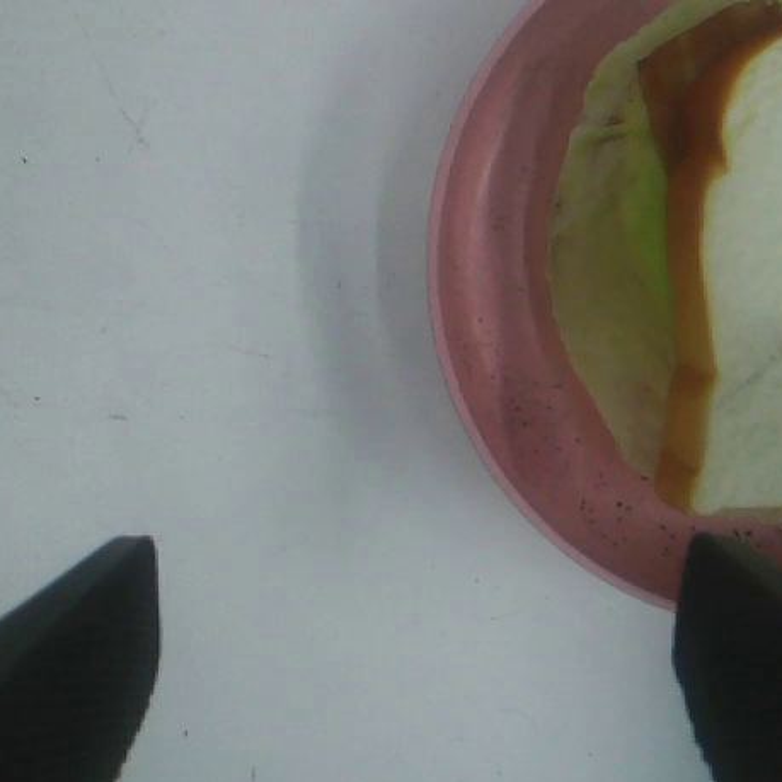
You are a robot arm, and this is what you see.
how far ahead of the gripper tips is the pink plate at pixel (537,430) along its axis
13.8cm

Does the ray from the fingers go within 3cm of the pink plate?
no

